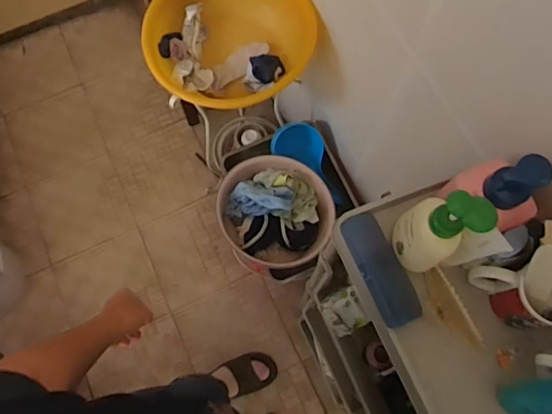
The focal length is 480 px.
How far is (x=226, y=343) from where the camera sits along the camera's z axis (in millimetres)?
1519

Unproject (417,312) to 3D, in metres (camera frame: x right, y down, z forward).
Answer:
(0.175, 0.131, 0.617)

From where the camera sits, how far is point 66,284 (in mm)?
1557

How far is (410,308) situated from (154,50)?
742mm

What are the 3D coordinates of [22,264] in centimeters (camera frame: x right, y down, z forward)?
(-87.1, 19.5, 161.3)

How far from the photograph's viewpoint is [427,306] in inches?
24.58

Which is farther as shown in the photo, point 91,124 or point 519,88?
point 91,124

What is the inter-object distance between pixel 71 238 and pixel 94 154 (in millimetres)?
314

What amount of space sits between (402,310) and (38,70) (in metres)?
1.737

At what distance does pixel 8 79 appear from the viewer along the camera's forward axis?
5.834 feet

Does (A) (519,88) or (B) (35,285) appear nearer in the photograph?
(A) (519,88)

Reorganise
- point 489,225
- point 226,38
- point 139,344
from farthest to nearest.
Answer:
point 139,344 > point 226,38 > point 489,225

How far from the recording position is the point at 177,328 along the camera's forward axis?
151.9 cm

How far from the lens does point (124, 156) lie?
1.689 m

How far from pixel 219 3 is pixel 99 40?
948 mm

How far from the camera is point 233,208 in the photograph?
121.6cm

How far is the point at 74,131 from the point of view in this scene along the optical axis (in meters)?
1.711

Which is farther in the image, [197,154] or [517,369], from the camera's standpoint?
[197,154]

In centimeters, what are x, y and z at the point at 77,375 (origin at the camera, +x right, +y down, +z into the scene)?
(-24.6, 20.7, 59.0)

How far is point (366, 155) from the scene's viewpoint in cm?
116.7

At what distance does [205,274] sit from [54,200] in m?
0.612

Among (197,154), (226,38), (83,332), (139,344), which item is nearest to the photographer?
(83,332)

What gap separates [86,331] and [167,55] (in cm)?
66.5
